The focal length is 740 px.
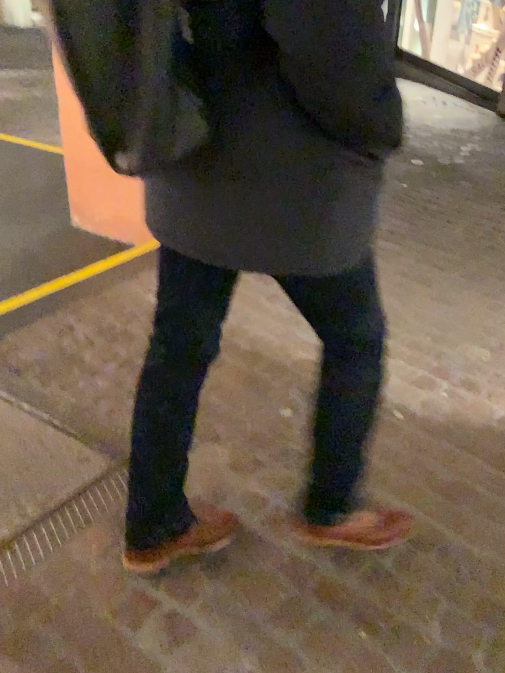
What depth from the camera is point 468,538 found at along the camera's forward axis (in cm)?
182

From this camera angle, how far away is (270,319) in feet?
8.35

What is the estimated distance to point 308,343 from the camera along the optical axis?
230 cm

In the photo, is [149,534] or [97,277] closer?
[149,534]

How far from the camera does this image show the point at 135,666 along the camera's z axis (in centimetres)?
145

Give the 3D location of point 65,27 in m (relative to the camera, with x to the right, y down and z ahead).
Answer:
(-0.25, -0.41, 0.99)

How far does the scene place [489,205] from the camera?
421cm

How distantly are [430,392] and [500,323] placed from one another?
26.7 inches

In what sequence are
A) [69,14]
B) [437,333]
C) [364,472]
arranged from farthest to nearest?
[437,333] > [364,472] > [69,14]

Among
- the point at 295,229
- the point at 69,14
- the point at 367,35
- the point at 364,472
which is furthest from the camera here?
the point at 364,472

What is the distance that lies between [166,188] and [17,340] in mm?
1560

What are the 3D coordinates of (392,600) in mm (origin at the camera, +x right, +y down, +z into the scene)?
(311, 587, 1633)

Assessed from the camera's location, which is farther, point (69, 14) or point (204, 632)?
point (204, 632)

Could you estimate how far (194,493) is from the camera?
6.20ft

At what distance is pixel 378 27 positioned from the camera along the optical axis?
915 mm

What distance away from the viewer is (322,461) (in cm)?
165

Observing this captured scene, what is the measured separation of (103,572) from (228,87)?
1.11m

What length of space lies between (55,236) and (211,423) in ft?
6.05

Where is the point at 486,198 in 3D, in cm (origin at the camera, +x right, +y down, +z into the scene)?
(139, -82, 432)

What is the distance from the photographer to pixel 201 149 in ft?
3.64

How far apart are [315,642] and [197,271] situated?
80 cm

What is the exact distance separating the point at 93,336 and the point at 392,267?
143 cm

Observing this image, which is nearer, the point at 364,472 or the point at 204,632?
the point at 204,632
